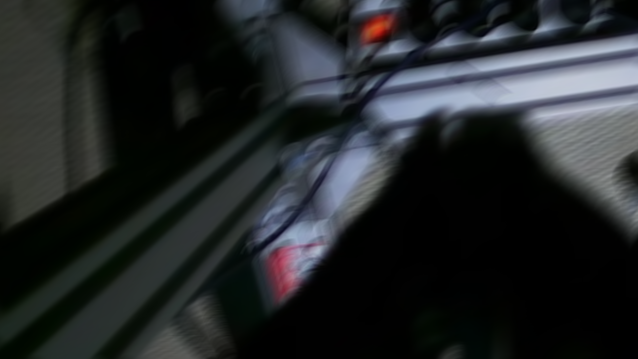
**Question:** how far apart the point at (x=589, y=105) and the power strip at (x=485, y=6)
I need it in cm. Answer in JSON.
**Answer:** {"result_cm": 12.6}

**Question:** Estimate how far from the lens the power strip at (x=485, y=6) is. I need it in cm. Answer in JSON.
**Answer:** {"result_cm": 55.2}

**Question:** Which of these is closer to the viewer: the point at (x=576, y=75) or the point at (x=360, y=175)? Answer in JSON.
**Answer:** {"result": "point at (x=576, y=75)"}

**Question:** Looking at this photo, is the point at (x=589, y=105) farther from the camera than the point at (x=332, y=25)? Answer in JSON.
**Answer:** {"result": false}

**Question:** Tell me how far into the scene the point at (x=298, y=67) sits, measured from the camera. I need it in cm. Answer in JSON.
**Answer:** {"result_cm": 64.5}

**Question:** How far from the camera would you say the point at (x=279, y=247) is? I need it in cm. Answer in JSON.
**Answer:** {"result_cm": 64.2}

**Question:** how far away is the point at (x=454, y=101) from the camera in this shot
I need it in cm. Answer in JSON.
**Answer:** {"result_cm": 58.1}

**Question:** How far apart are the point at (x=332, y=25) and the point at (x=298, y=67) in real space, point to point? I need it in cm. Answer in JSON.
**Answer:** {"result_cm": 5.1}

